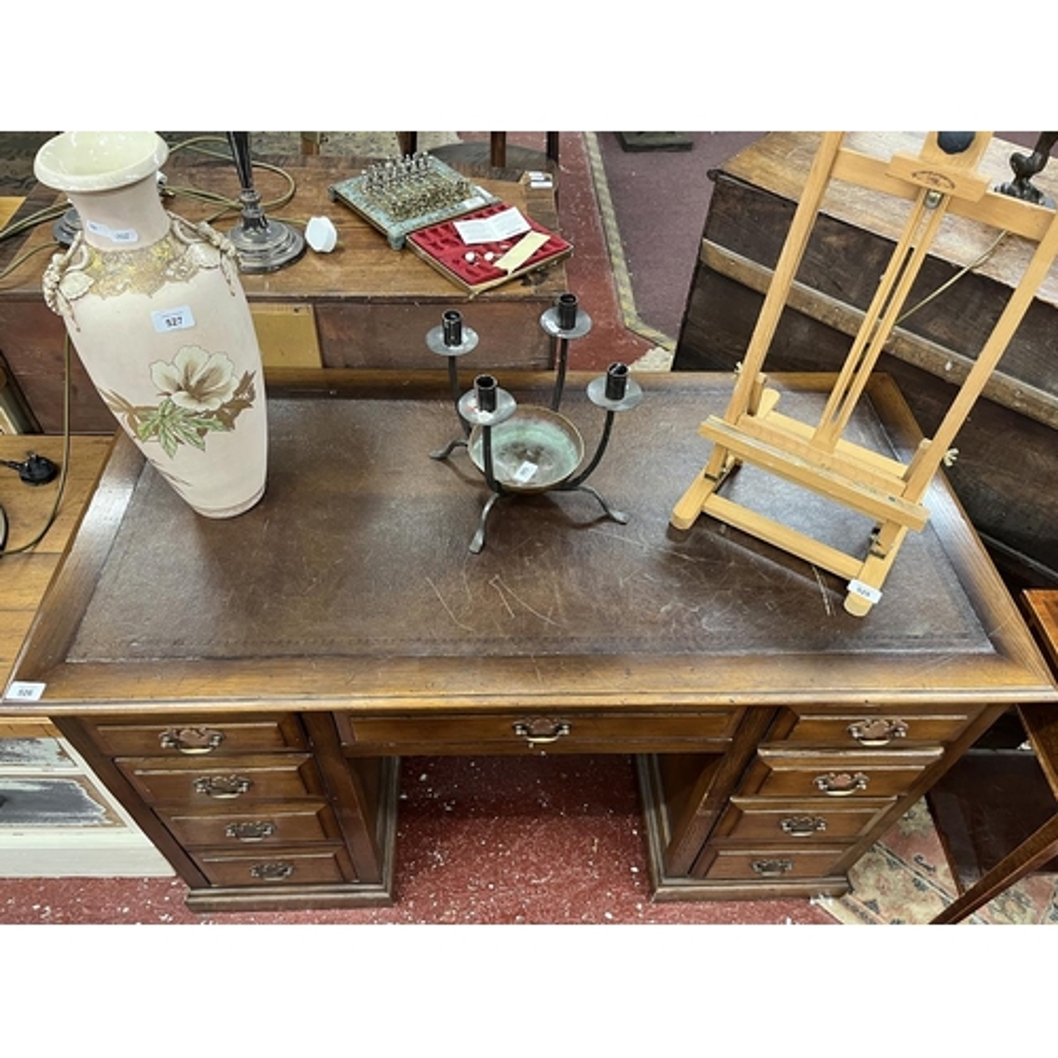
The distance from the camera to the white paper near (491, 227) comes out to 2.0 metres.
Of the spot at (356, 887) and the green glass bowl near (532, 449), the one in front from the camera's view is the green glass bowl near (532, 449).
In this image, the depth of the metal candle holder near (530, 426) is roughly 1.6 metres.
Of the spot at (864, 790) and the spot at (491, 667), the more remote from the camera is the spot at (864, 790).
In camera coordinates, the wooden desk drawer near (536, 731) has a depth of 1.4 metres.
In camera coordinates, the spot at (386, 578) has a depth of 1.4 metres.
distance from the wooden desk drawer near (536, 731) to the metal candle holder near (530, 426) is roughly 0.4 metres
